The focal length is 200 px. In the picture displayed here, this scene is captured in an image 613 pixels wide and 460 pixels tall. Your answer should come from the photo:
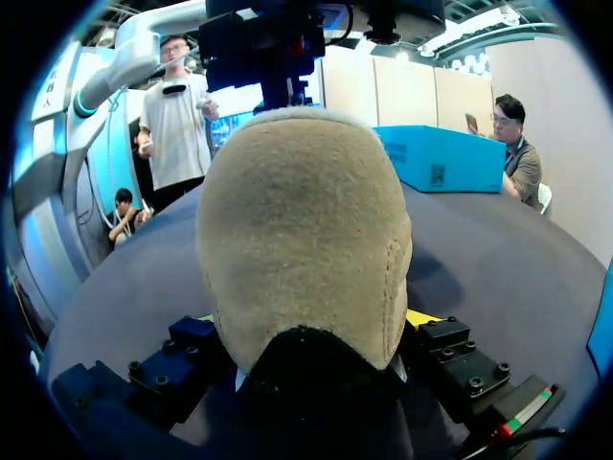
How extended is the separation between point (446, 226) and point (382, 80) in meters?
2.308

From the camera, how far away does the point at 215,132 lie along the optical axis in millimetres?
1814

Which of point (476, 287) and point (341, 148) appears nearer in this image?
point (341, 148)

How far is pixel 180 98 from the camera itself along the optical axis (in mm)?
719

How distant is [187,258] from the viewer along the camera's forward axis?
0.705ft

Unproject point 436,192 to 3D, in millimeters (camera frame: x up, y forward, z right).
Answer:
(94, 378, 251)

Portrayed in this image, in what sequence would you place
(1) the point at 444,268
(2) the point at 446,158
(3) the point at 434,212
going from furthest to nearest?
1. (2) the point at 446,158
2. (3) the point at 434,212
3. (1) the point at 444,268

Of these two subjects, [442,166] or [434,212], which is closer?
[434,212]

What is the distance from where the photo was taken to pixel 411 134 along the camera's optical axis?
1.213ft

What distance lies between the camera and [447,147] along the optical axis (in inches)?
12.94

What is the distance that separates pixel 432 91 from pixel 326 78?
135.2cm

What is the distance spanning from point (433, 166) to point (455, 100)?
2.565 metres

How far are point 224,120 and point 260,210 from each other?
7.122 ft

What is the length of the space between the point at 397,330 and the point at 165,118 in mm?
1241

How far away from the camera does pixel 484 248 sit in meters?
0.186

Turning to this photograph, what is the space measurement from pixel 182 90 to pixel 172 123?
0.699 feet

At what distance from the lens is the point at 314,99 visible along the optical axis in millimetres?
1536

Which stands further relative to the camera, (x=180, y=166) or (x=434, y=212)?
(x=180, y=166)

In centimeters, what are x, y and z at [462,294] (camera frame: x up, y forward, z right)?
(-5.0, 13.5, 12.1)

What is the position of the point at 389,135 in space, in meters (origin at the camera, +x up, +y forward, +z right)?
(0.272, 0.479, 0.189)

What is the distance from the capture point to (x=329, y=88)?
1573 mm

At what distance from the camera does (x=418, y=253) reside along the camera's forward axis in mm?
195

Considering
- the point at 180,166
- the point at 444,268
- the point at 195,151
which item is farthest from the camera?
the point at 195,151
